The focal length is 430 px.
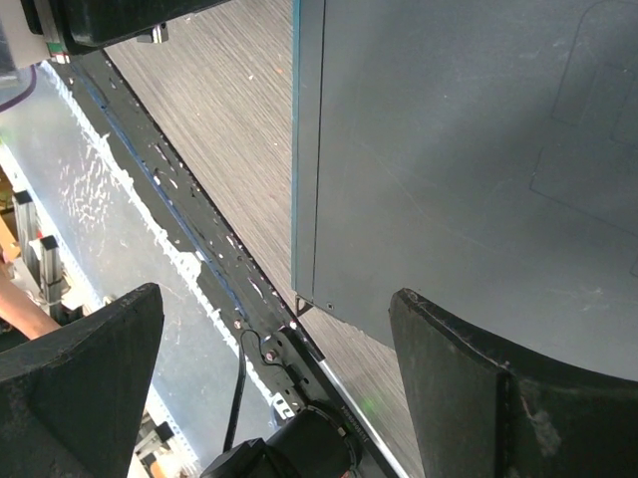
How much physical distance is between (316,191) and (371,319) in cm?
7.8

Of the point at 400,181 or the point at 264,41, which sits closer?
the point at 400,181

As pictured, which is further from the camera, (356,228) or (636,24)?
(356,228)

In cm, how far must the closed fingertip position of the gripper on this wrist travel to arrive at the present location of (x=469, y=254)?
9.3

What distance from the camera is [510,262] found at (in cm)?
18.2

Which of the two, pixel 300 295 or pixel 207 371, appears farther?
pixel 207 371

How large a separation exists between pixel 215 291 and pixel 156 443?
1.838 feet

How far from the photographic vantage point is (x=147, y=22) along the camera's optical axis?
0.180m

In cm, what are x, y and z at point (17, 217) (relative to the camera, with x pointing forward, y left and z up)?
(86.1, 64.0, 4.6)

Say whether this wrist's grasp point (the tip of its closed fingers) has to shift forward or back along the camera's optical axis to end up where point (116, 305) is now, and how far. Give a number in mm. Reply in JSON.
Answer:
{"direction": "back", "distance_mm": 31}

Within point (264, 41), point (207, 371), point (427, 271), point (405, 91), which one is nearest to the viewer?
point (405, 91)

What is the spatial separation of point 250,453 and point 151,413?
0.569m

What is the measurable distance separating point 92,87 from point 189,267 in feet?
0.766

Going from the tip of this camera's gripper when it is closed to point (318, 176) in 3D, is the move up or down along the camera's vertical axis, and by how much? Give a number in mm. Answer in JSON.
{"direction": "up", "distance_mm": 53}

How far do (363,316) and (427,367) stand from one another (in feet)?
0.450

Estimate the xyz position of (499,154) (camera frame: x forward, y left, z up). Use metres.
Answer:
(0.170, -0.068, 0.032)

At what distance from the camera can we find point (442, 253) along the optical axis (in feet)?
0.662

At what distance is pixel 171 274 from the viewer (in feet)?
1.637

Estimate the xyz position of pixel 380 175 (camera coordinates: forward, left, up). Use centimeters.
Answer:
(20.8, -2.9, 3.0)

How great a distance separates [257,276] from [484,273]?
233 millimetres

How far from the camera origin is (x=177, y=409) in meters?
0.668

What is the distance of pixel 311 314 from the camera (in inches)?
14.04

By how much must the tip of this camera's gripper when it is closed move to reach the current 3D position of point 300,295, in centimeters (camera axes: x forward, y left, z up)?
(13.6, -0.3, -1.7)

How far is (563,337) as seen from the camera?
0.179 m

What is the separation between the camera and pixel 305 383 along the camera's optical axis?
1.244 feet

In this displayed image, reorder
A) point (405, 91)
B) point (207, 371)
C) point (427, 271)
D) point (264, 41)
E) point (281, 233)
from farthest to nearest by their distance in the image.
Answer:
1. point (207, 371)
2. point (281, 233)
3. point (264, 41)
4. point (427, 271)
5. point (405, 91)

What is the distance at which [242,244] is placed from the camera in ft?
1.275
